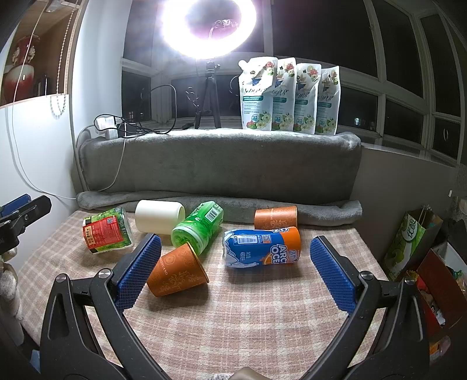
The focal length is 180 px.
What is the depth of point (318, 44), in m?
0.828
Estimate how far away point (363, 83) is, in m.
0.877
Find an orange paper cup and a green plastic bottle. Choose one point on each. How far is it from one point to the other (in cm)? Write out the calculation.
Orange paper cup: pixel (179, 271), depth ≈ 21.6 cm
Green plastic bottle: pixel (203, 222), depth ≈ 32.2 cm
Gap in the image plane ≈ 5.2 cm
Depth gap = 32.2 - 21.6 = 10.6 cm
Straight-line distance = sqrt(gap in the image plane^2 + depth gap^2) = sqrt(5.2^2 + 10.6^2) = 11.8 cm
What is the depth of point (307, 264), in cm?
28.4
